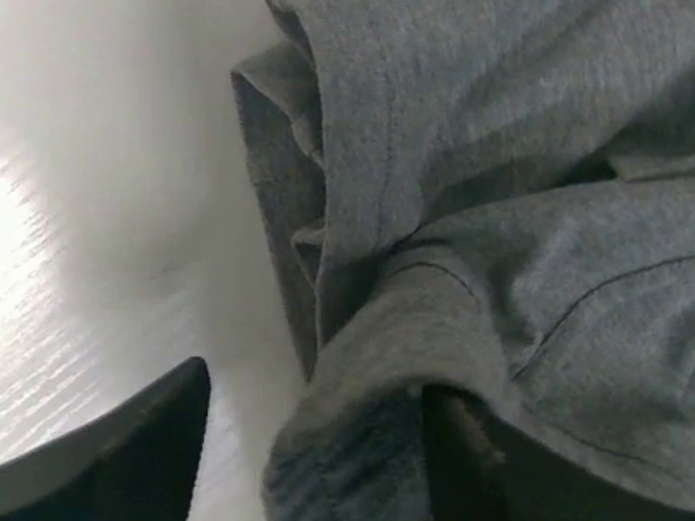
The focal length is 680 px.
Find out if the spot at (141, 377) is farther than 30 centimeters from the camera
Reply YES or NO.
NO
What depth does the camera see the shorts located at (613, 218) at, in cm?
Around 17.4 centimeters.
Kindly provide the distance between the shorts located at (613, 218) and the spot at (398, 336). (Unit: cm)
Close to 8.0 centimeters.
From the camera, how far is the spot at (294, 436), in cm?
The camera is 12.0 centimeters from the spot at (294, 436).
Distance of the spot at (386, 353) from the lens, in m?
I'd estimate 0.121 meters.
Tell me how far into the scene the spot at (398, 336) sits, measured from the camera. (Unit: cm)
Somewhere near 12.5 centimeters.
